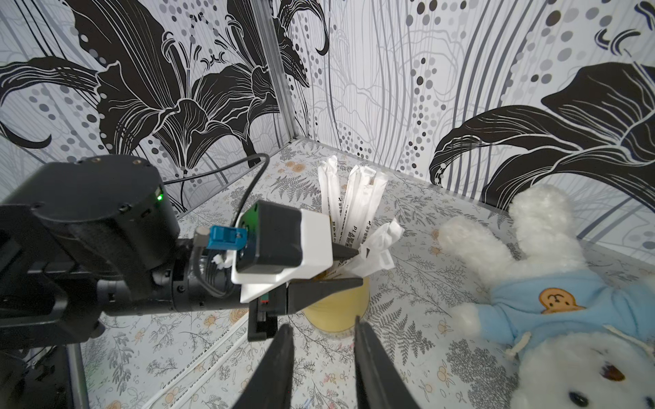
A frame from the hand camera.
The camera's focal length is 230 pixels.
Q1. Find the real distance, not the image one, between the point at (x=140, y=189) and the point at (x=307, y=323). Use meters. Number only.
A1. 0.333

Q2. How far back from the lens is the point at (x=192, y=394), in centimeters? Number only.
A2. 34.1

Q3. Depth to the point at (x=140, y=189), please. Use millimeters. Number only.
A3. 128

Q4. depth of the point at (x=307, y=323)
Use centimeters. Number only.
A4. 38.8

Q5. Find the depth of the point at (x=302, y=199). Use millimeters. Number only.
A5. 600

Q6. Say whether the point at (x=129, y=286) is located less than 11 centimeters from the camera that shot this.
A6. no

